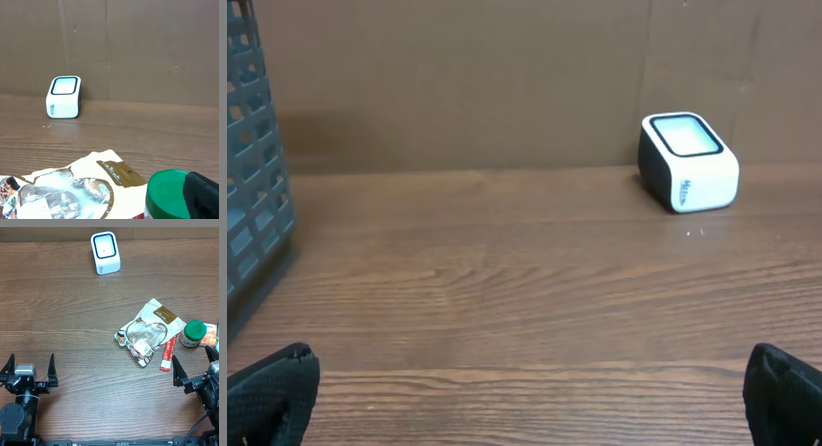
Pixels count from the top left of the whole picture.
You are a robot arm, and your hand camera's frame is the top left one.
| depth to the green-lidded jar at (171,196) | 21 cm |
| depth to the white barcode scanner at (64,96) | 54 cm |
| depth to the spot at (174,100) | 62 cm |
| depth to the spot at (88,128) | 50 cm |
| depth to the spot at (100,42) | 60 cm |
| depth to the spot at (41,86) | 72 cm |
